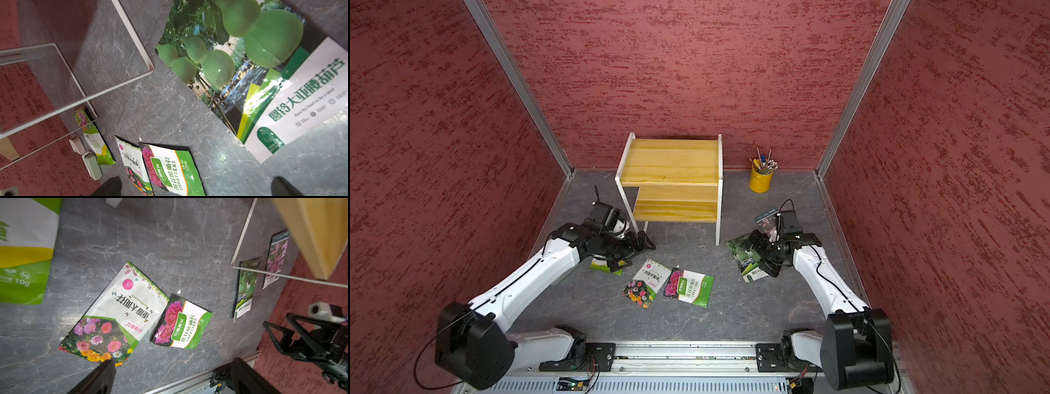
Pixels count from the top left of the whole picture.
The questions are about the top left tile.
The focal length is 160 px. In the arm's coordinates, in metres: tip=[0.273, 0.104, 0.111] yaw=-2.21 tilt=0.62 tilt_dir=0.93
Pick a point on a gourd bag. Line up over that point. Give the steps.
Gourd bag: at (252, 55)
Going straight down, the gripper lands at: (250, 110)
Error right in the image ≈ -0.006 m
Error up in the image ≈ 0.053 m
Image right, in the arm's axes = (cos(yaw), sin(yaw)) = (cos(-2.21), sin(-2.21)) = (-0.597, -0.803)
Image up, in the arm's axes = (-sin(yaw), cos(yaw)) = (0.803, -0.597)
Move = error right · image right + error up · image up = -0.006 · (-0.597, -0.803) + 0.053 · (0.803, -0.597) = (0.046, -0.027) m
New position = tip + move = (0.273, 0.104) + (0.046, -0.027) = (0.319, 0.077) m
Length of the move = √(0.046² + (-0.027)²) = 0.053 m
Lined up to begin with (within 0.02 m)? 0.053 ≥ 0.02, so no
